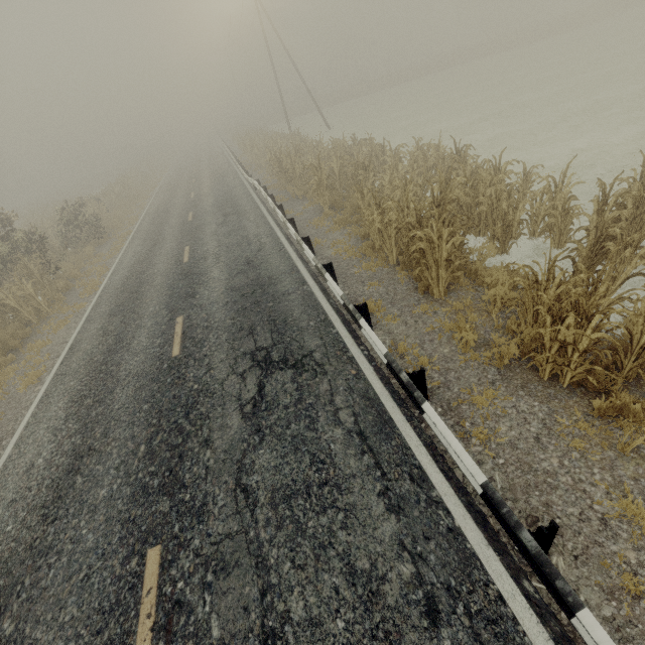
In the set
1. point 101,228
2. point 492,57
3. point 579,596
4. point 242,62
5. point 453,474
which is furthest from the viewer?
point 242,62

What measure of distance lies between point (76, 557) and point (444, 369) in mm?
5972

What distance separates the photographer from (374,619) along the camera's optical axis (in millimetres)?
3094

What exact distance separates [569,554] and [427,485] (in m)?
1.43

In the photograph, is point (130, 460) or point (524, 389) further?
point (130, 460)

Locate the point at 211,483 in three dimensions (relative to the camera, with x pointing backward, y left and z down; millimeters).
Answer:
(-4637, 1601, 2311)

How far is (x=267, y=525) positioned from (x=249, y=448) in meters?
1.18

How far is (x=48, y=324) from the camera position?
11797 mm

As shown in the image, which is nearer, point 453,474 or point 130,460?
point 453,474

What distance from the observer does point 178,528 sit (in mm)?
4242

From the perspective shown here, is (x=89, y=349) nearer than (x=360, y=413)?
No

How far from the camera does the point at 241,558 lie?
12.4ft

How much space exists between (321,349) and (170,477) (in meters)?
3.27

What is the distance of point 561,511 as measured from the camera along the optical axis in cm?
353

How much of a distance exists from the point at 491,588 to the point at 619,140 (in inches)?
644

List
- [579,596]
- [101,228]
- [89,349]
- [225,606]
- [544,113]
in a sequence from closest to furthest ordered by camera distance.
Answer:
[579,596]
[225,606]
[89,349]
[544,113]
[101,228]

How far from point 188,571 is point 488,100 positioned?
3242 centimetres

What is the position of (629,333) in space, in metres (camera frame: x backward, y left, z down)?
(-4.12, -3.92, 0.14)
